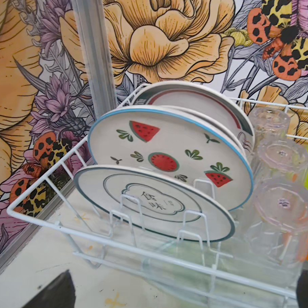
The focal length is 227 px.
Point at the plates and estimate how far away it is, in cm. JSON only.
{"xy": [151, 207], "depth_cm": 27.9}
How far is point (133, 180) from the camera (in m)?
0.23
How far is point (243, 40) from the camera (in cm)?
40.6
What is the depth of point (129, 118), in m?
0.23
